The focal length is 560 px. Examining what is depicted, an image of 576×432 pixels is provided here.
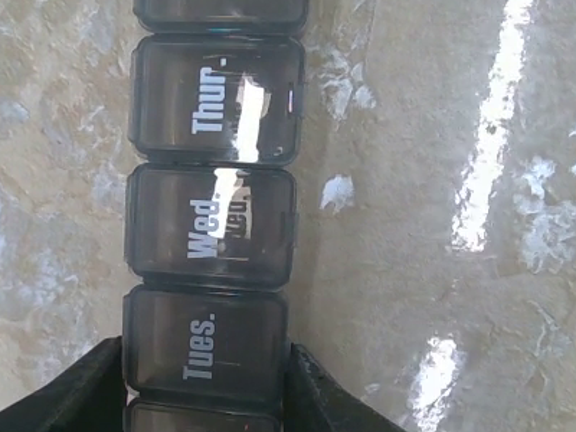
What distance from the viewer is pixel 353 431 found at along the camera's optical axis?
0.085 m

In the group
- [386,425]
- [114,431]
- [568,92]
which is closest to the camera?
[386,425]

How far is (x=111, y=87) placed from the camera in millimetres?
160

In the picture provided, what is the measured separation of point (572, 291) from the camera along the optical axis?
0.154m

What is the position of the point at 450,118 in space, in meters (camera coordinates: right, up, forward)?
(0.042, 0.025, 0.154)

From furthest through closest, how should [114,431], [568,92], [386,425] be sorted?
1. [568,92]
2. [114,431]
3. [386,425]

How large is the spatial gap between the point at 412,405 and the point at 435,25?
103mm

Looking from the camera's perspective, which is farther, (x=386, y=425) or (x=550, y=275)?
(x=550, y=275)

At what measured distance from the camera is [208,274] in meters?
0.129

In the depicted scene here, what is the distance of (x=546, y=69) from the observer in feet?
0.499

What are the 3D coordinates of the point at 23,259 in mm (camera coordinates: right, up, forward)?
(-81, -13, 165)

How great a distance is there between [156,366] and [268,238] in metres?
0.041

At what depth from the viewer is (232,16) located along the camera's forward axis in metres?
0.126

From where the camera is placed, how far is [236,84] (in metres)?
0.127

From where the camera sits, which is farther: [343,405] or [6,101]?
[6,101]

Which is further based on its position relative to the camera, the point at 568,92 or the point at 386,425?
the point at 568,92

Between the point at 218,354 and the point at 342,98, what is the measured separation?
0.249 feet

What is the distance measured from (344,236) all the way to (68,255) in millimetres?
82

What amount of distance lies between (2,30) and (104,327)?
0.093 meters

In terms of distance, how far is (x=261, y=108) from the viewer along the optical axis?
127 millimetres

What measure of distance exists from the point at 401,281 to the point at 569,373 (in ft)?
0.168

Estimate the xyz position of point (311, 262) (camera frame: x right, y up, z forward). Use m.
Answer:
(0.006, -0.013, 0.159)

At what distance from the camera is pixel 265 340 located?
129mm
